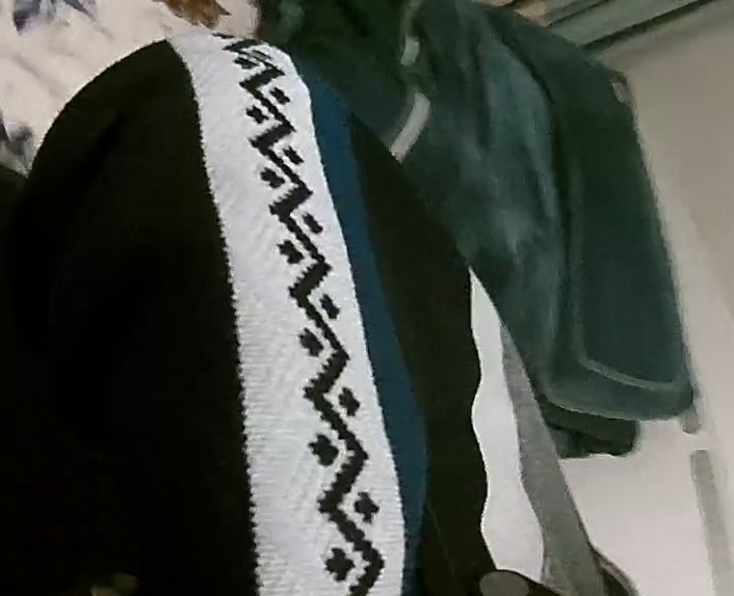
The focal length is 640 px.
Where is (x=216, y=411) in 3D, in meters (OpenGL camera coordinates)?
(-0.018, -0.014, -0.076)

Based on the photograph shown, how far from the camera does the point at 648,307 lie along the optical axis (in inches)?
34.24

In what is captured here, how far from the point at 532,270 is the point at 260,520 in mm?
688

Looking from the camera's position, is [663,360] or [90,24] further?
[663,360]

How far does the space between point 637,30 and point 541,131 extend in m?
0.873

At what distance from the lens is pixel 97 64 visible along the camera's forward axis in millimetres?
398

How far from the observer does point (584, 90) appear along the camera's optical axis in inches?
37.15

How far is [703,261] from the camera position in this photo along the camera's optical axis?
1.163m

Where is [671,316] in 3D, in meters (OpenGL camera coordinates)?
(0.468, -0.028, -0.905)

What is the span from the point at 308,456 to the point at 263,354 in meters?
0.014

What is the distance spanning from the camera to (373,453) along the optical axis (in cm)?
8.0

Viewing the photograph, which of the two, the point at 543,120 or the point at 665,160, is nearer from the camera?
the point at 543,120

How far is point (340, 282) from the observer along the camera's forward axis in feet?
0.289

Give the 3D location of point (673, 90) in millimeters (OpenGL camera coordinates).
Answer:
(746, 491, -1358)

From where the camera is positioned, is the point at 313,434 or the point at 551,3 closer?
the point at 313,434

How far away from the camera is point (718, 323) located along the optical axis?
1096 millimetres

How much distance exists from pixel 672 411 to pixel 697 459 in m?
0.207

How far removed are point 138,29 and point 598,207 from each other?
0.644 metres

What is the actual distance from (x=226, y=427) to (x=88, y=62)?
0.403m

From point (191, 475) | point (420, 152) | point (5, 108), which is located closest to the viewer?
point (191, 475)

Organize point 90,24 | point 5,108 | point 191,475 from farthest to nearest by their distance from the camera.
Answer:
1. point 90,24
2. point 5,108
3. point 191,475

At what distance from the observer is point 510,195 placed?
0.690 m

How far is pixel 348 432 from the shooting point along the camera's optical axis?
0.079 metres
